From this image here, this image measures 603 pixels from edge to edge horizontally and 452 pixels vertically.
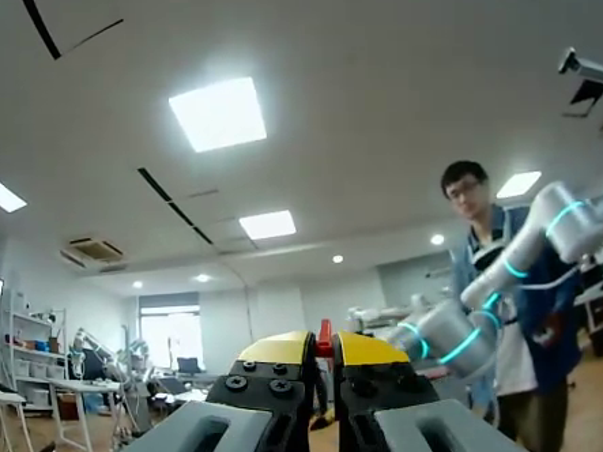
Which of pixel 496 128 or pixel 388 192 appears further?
pixel 388 192

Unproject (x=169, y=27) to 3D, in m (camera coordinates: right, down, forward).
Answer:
(-0.760, -1.062, 1.187)

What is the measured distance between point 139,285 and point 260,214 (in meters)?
3.25

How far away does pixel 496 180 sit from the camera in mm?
3330

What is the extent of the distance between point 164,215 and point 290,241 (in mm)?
1790

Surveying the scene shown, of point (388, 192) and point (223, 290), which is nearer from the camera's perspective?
point (388, 192)

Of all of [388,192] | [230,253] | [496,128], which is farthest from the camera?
[230,253]

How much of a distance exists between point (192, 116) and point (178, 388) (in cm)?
226.9

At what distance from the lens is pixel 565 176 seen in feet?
11.72

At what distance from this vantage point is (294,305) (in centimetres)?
522.0

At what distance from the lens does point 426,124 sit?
223.3cm

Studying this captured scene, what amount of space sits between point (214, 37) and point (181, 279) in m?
4.22

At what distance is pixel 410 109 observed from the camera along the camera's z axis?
2.06m

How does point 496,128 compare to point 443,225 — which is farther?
point 443,225

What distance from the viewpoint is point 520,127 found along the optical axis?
231.0 centimetres

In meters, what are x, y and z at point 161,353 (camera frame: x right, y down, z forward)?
(-2.924, 2.635, 5.037)

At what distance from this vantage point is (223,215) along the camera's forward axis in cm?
316.7

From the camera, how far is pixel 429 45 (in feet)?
4.87

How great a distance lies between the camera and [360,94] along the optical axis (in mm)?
1880

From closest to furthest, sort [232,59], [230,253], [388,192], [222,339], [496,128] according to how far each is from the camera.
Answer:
[232,59], [496,128], [388,192], [230,253], [222,339]

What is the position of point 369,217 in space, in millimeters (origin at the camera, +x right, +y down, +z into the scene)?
(903, -114, 3763)

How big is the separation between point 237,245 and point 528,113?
3952 mm

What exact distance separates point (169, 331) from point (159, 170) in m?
4.14
